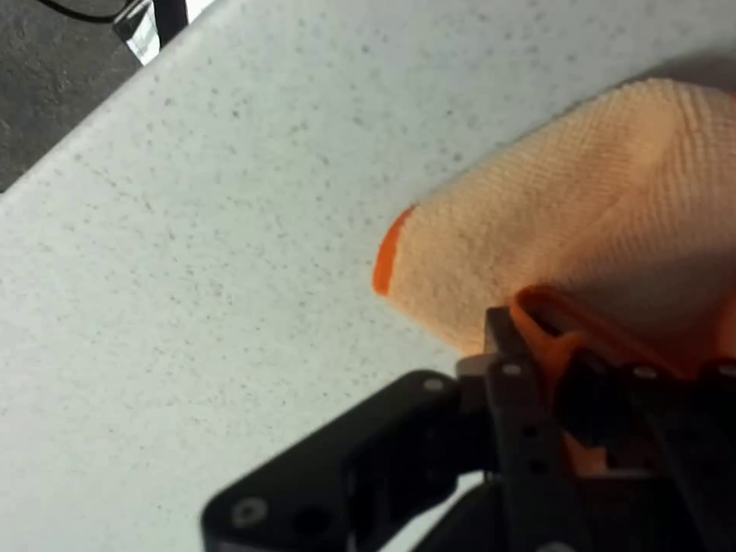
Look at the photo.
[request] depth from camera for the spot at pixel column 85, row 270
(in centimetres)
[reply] 22.6 centimetres
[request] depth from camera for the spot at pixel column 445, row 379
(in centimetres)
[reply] 12.1 centimetres
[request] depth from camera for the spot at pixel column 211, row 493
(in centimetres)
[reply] 30.8 centimetres
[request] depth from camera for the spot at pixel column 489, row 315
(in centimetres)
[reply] 15.9 centimetres
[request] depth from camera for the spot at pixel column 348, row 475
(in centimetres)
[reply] 9.5 centimetres
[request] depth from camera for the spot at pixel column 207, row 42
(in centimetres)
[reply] 16.0 centimetres
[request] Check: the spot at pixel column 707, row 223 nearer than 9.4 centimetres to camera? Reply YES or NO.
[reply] NO
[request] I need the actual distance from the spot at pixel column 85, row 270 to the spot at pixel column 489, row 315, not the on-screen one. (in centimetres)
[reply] 15.9 centimetres
